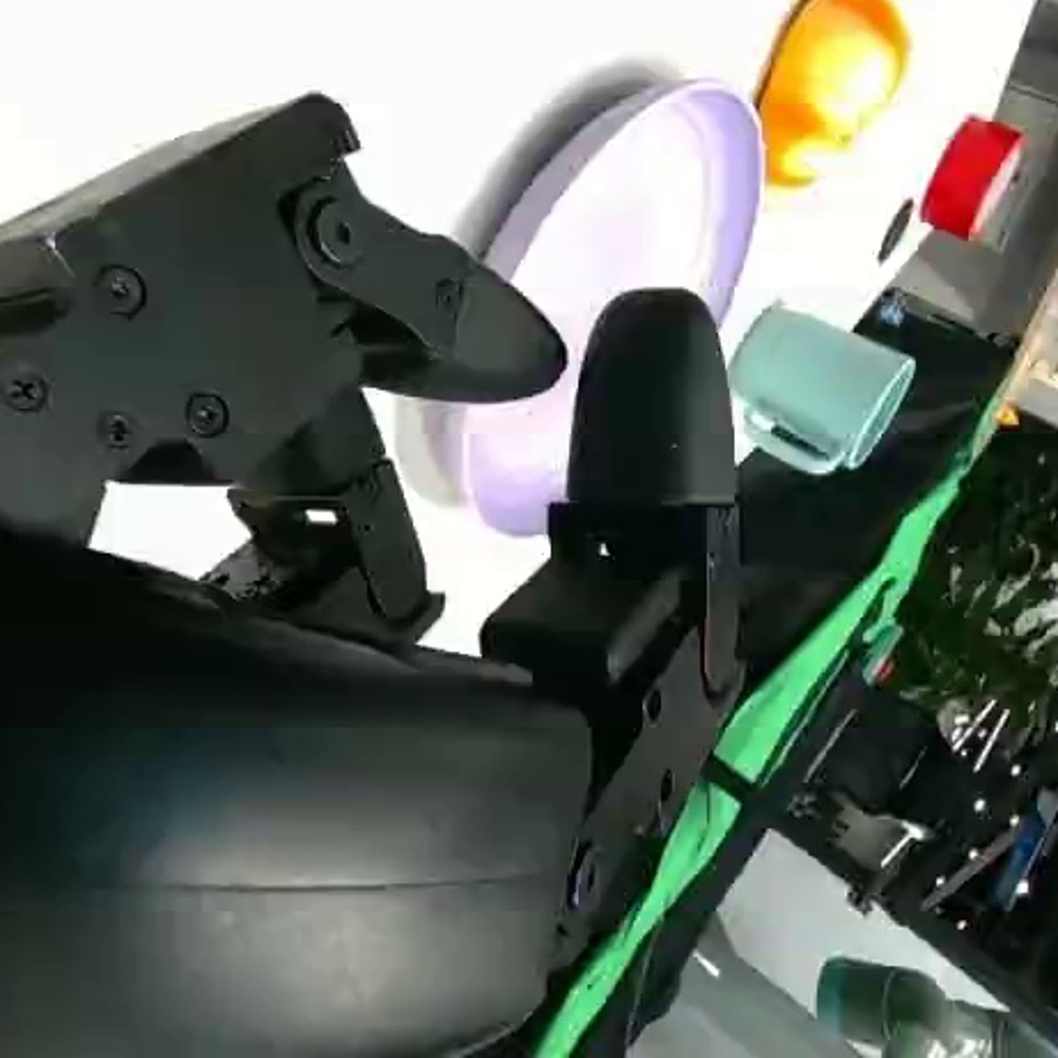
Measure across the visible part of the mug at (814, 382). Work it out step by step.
True size: about 9.1 cm
Edge pixels: (779, 459), (840, 326)
Apparent size = sqrt((840 - 779)^2 + (459 - 326)^2) = 146 px
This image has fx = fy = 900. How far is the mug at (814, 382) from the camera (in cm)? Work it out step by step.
Depth = focal length * true size / apparent size = 900 * 9.1 / 146 = 56.1 cm
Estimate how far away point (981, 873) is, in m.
4.103
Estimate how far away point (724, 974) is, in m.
1.606
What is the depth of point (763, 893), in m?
1.733
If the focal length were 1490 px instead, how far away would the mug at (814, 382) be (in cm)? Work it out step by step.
Depth = focal length * true size / apparent size = 1490 * 9.1 / 146 = 92.9 cm
